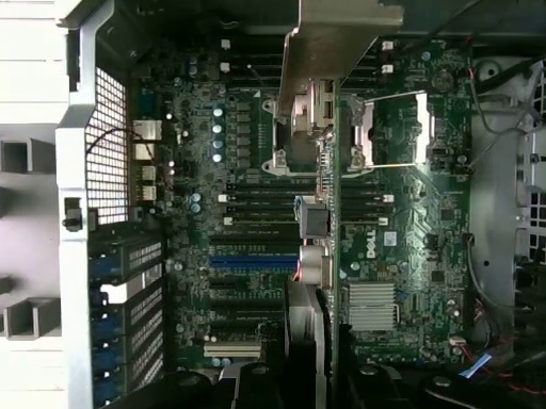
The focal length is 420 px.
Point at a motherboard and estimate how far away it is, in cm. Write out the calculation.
Pixel: (224, 173)
Endpoints: (143, 206), (467, 206)
Size in the image = 467 - 143 = 324 px
Physical size ≈ 29.8 cm
Distance = focal length × physical size / size in the image = 420 × 29.8 / 324 = 38.6 cm
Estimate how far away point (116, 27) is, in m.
0.27
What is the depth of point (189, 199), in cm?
38.7
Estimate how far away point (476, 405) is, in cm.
9.1
